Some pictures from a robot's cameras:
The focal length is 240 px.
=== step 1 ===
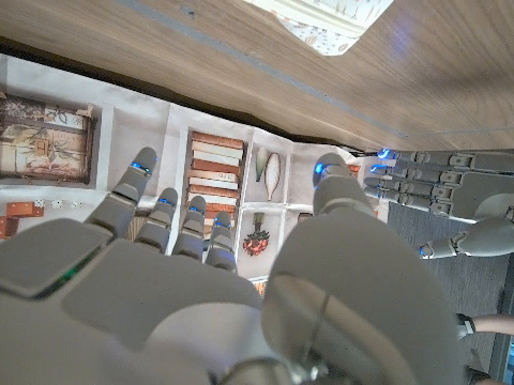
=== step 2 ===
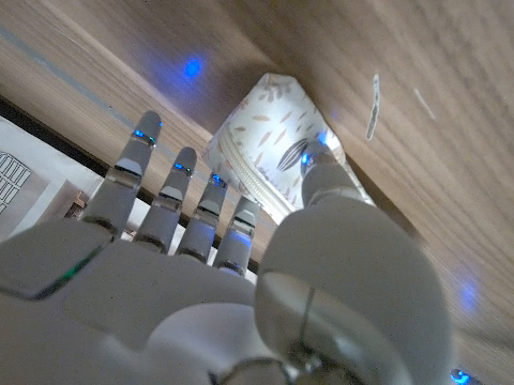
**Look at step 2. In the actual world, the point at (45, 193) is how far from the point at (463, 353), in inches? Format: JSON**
{"answer_in": 29.2}

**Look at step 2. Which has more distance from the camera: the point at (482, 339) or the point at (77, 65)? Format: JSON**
{"answer": "point at (482, 339)"}

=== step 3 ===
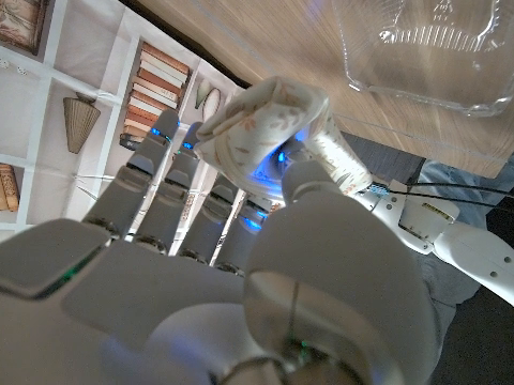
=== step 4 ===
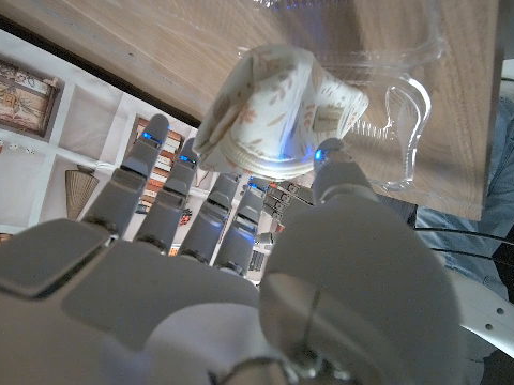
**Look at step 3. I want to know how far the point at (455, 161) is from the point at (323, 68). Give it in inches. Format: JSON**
{"answer_in": 19.6}

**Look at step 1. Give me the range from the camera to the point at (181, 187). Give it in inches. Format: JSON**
{"answer_in": 19.9}

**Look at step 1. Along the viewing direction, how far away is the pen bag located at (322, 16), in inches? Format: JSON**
{"answer_in": 7.6}

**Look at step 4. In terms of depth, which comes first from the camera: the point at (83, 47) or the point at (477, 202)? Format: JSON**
{"answer": "point at (83, 47)"}

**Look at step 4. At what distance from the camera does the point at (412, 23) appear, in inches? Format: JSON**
{"answer_in": 6.4}

